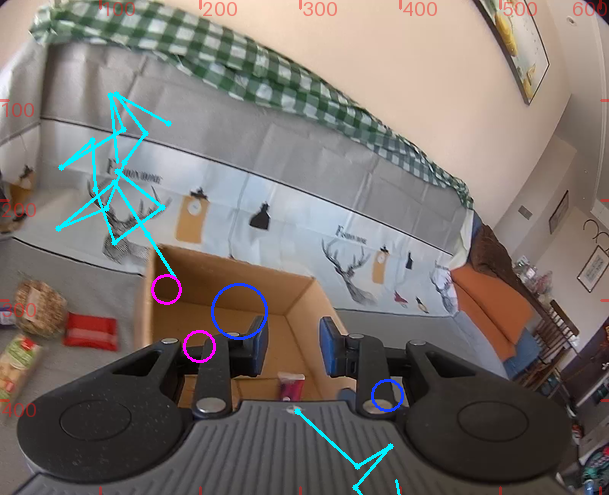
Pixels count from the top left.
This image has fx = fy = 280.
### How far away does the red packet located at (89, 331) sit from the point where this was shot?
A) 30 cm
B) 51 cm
A

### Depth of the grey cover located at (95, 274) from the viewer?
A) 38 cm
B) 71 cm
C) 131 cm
A

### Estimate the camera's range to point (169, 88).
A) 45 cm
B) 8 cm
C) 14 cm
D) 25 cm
A

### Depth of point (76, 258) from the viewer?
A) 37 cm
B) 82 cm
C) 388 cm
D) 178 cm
A

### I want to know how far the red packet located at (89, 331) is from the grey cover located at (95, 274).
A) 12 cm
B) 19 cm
A

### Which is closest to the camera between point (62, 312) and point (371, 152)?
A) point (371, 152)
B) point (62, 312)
B

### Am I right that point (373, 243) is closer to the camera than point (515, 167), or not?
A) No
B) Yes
B

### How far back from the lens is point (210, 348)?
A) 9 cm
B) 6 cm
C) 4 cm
A

